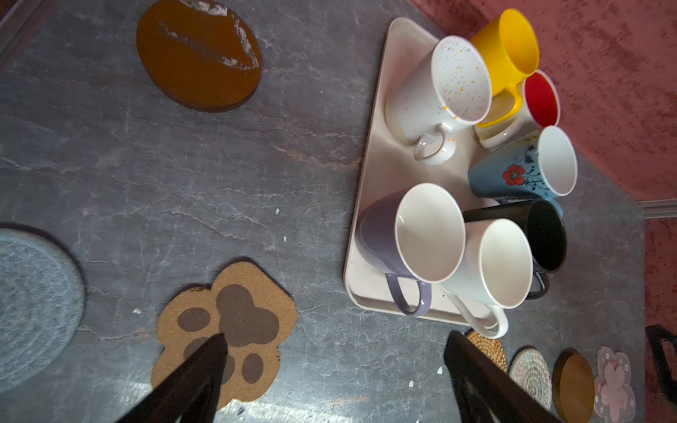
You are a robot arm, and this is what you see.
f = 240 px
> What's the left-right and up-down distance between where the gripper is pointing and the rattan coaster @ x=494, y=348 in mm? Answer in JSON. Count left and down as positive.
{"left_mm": -240, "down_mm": 245}
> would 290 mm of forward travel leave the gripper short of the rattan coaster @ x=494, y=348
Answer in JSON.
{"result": false}
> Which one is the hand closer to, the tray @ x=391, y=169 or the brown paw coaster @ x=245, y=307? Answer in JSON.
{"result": "brown paw coaster"}
